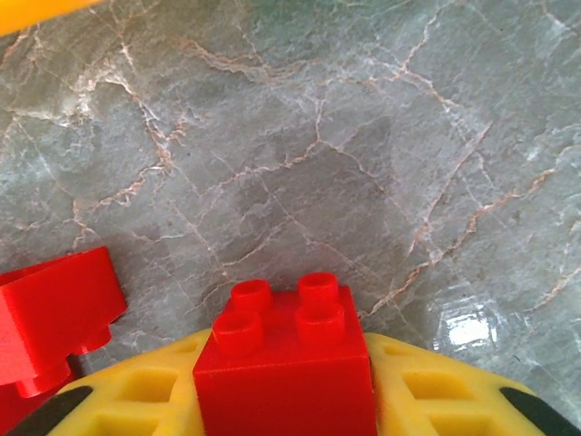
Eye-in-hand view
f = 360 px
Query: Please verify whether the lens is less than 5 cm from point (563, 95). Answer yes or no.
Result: No.
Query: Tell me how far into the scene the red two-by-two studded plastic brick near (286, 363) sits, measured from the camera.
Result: Roughly 6.5 cm.
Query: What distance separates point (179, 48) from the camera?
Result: Roughly 8.6 cm.
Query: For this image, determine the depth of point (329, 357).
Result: Roughly 6.5 cm.
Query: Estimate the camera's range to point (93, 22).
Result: Roughly 8.7 cm.
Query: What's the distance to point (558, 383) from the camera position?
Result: Roughly 9.0 cm.
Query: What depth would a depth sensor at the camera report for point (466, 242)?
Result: Roughly 8.7 cm.
